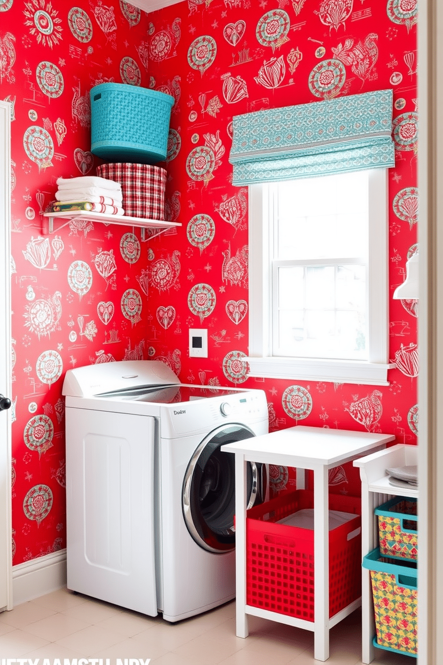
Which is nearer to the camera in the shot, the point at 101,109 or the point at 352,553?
the point at 352,553

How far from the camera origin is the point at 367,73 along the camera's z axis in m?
2.86

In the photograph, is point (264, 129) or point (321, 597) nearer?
point (321, 597)

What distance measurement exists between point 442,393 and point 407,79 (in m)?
2.38

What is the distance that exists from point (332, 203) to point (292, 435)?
111 centimetres

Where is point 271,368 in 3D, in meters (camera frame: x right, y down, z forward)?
(0.25, 0.18, 3.18)

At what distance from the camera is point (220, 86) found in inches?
131

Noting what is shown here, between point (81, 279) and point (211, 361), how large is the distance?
797 mm

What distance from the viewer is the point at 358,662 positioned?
2395 mm

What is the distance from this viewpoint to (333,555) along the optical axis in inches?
98.0

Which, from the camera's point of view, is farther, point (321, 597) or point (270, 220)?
point (270, 220)

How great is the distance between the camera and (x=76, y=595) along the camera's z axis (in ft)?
9.88

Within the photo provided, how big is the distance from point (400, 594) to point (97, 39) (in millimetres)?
2951

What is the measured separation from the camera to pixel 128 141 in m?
3.16

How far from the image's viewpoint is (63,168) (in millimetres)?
3150

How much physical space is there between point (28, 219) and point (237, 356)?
1218 mm

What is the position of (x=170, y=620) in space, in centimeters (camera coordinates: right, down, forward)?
(-21, 121, 269)

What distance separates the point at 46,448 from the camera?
307 cm

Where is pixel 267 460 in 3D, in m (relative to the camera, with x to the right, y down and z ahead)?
(0.18, 0.50, 2.51)

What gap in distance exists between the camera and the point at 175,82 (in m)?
3.49

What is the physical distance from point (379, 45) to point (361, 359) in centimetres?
140
